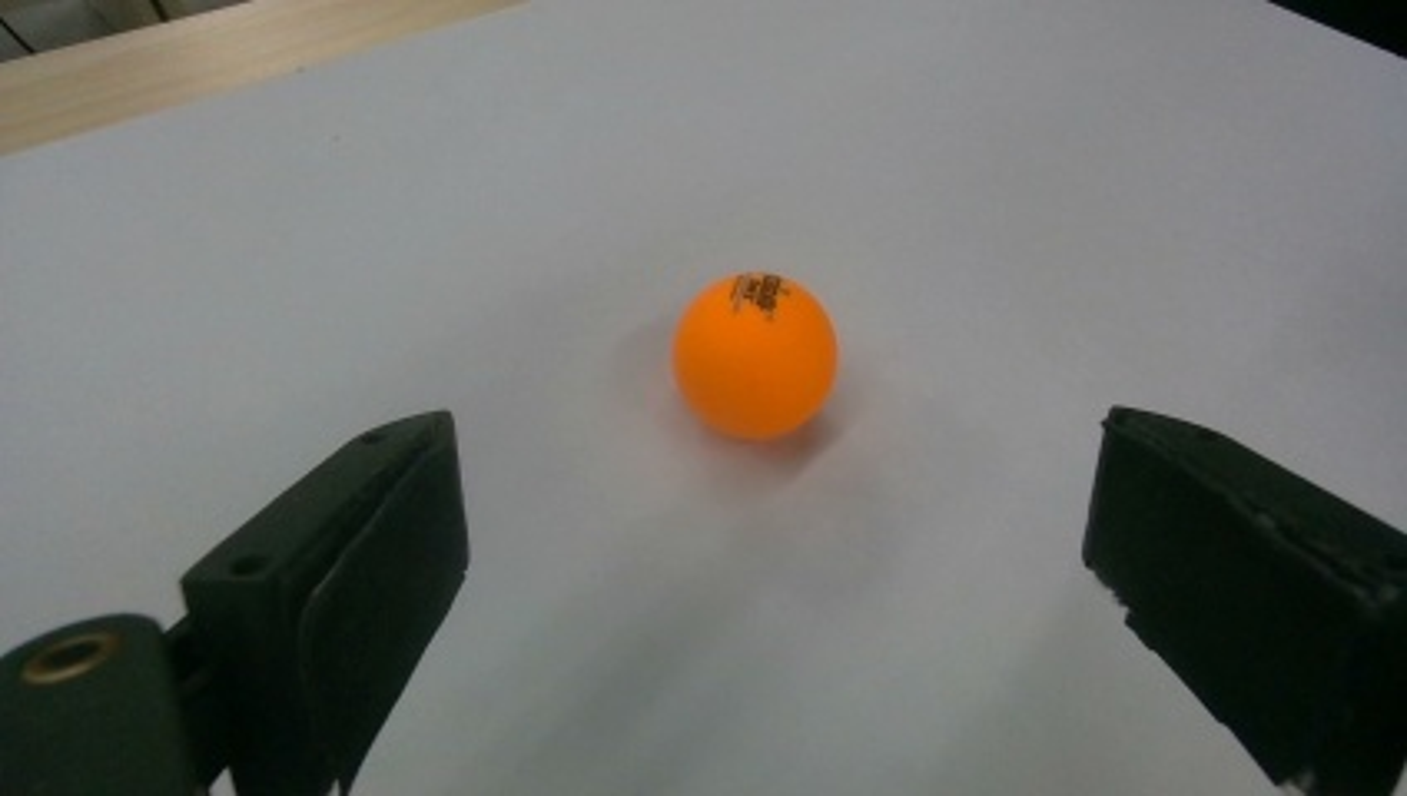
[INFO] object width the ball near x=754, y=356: 3.7 centimeters
